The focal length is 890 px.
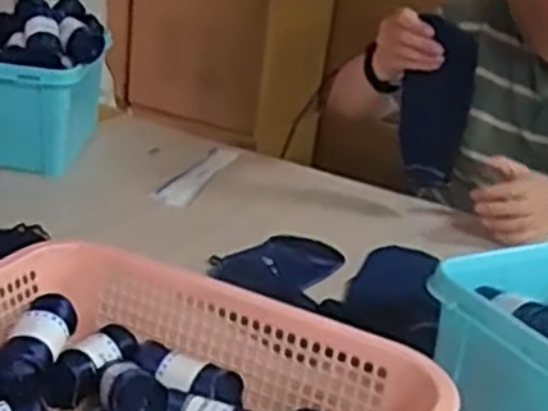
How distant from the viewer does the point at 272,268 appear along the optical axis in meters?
1.048

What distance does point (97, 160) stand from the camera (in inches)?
53.62

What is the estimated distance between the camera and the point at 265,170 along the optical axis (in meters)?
1.401

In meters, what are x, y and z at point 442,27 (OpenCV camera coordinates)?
(0.206, -0.223, 1.193)

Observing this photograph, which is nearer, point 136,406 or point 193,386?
point 136,406

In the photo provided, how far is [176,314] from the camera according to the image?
30.67 inches

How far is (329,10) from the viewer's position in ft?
9.400

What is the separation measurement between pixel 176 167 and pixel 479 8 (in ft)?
1.862

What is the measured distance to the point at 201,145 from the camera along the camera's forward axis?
145.5 centimetres

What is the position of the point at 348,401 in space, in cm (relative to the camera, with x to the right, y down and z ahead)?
(5.7, 15.5, 71.2)

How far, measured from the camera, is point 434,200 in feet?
4.395

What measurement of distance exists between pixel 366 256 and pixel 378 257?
15 mm

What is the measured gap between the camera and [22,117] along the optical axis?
1.247 meters

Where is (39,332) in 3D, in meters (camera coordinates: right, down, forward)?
(-0.189, 0.102, 0.693)

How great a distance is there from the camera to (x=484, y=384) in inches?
28.28

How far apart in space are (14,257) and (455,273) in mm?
379

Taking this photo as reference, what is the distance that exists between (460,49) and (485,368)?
23.45 inches

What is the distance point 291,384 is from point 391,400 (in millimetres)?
83

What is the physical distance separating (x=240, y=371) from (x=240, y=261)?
29.5 cm
